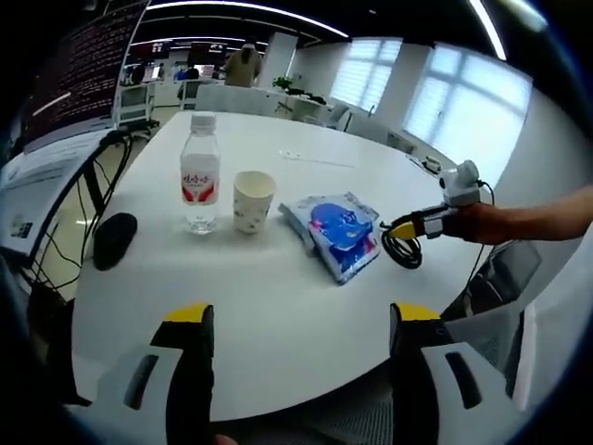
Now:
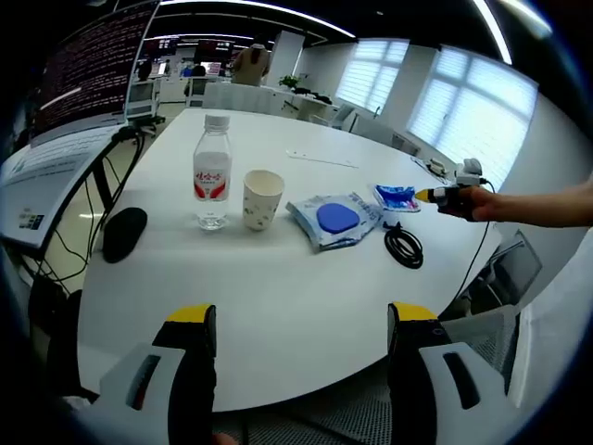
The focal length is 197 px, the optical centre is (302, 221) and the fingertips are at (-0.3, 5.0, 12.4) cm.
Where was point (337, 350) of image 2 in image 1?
[337, 356]
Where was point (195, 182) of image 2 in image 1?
[182, 185]
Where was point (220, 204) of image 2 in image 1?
[209, 207]
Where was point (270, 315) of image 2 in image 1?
[265, 321]
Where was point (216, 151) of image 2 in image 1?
[203, 153]
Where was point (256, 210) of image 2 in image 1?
[246, 213]
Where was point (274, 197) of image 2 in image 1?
[265, 199]
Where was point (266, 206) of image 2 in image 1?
[257, 208]
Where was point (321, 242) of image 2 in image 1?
[315, 244]
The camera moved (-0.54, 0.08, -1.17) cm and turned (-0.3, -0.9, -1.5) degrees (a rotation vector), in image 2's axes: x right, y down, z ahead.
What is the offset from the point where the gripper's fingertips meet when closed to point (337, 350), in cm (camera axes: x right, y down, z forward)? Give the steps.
In image 1: (337, 356)
Lens distortion: too large to triangulate
Depth by eye ≈ 20.0 cm
Right of the camera ≈ 4.3 cm
Down from the camera ≈ 15.8 cm
Offset = (right, down, depth) - fingertips = (4.3, 15.8, 20.0) - (-0.3, 5.0, 12.4) = (4.6, 10.8, 7.6) cm
Would closing now pinch that exact spot? no
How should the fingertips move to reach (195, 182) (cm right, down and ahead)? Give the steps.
In image 1: (182, 185)
Lens distortion: too large to triangulate
Depth by eye ≈ 22.5 cm
Right of the camera ≈ -14.0 cm
Down from the camera ≈ -5.1 cm
Offset = (right, down, depth) - fingertips = (-14.0, -5.1, 22.5) - (-0.3, 5.0, 12.4) = (-13.7, -10.1, 10.1) cm
Would closing now pinch that exact spot? no
